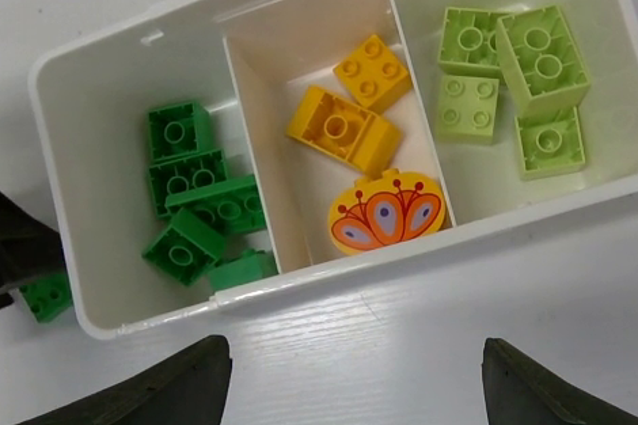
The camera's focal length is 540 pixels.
<question>How far does the TCP still need to travel forward to reach the level of the dark green lego seen at (189, 247)?
(1) 577 millimetres
(2) 343 millimetres
(3) 203 millimetres
(4) 121 millimetres</question>
<answer>(4)</answer>
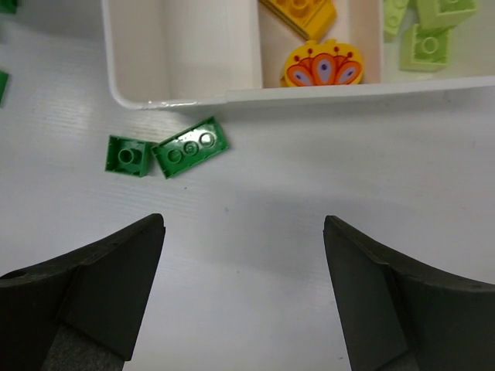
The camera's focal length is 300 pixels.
<question>How far does the TCP still need to travel forward to reach the level of the white tray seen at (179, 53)?
(1) 343 millimetres
(2) 93 millimetres
(3) 178 millimetres
(4) 48 millimetres</question>
<answer>(3)</answer>
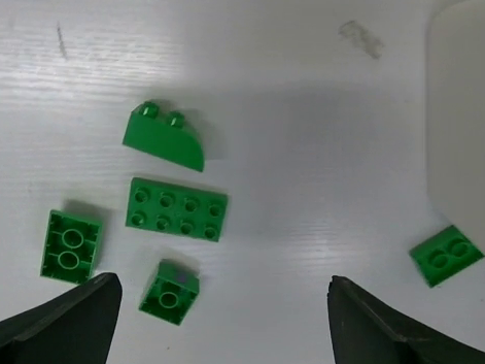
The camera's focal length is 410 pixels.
<question>How far does the TCP still need to travel forward to reach the level of the square green brick seen at (173, 292)?
(1) 486 millimetres
(2) 65 millimetres
(3) 249 millimetres
(4) 127 millimetres</question>
<answer>(2)</answer>
